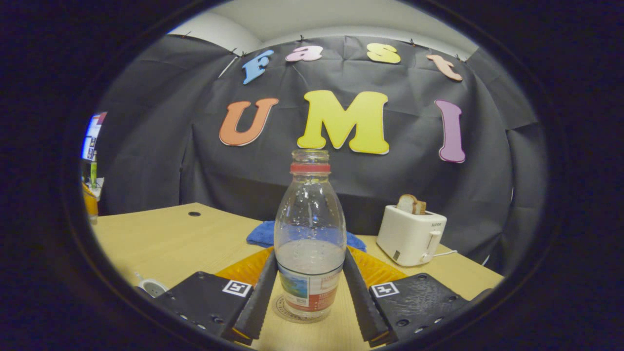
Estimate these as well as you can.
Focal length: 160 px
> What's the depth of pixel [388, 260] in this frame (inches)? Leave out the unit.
14
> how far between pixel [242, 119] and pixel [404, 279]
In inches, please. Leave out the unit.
35
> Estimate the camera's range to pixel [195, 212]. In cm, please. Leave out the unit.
54
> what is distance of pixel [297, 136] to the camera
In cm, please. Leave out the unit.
62
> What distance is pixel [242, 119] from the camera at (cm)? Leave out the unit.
71
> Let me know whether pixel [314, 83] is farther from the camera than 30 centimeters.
yes
